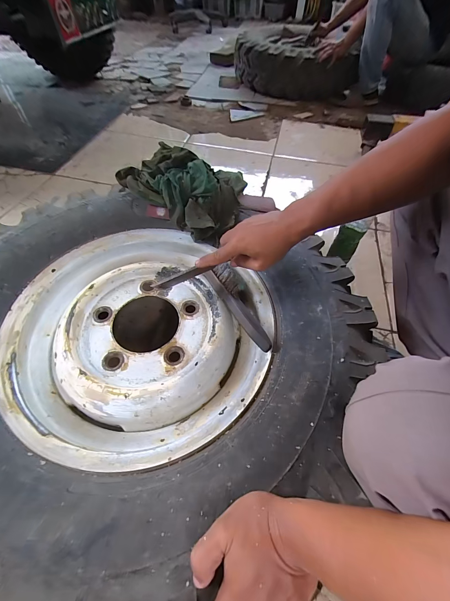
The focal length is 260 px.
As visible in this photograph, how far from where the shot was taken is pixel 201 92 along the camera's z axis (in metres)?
1.522

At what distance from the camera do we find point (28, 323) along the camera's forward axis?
1.478 feet

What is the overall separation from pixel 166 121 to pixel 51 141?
52.3cm

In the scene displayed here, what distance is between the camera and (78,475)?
307 millimetres

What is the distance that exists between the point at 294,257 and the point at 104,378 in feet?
1.261

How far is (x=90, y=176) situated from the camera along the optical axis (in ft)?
3.285

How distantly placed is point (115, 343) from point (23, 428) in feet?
0.516

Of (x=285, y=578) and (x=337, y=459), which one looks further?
(x=337, y=459)

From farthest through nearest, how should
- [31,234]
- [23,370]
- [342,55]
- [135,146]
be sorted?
[342,55]
[135,146]
[31,234]
[23,370]

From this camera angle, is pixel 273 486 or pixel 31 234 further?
pixel 31 234

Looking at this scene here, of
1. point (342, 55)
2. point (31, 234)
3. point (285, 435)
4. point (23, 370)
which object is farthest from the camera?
point (342, 55)

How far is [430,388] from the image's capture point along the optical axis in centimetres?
17.6

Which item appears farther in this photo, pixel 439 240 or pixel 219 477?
pixel 439 240

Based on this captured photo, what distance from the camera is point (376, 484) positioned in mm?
185

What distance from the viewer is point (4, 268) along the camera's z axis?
1.507ft

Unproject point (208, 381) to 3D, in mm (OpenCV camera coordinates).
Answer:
(-26, 127, 409)

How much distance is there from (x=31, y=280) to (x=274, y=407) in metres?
0.472

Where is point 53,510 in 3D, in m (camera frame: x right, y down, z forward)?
(-0.180, 0.220, 0.273)

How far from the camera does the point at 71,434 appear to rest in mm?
369

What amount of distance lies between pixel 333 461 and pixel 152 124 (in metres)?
1.497

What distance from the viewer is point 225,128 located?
4.202 ft

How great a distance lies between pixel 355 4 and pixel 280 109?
75.1 centimetres

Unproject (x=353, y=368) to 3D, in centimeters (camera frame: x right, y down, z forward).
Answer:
(18.5, 9.8, 37.5)
